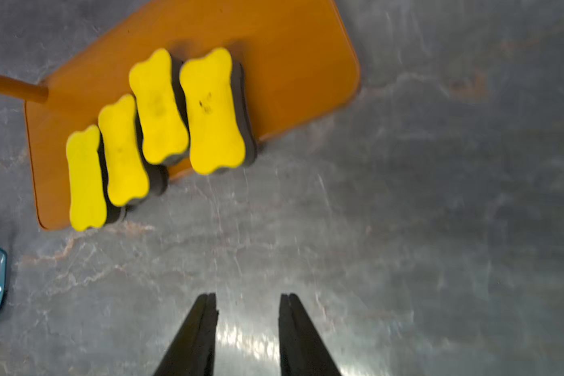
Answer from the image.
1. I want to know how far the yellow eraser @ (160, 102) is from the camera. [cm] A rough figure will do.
Around 18 cm
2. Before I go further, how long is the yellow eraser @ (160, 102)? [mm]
Around 70 mm
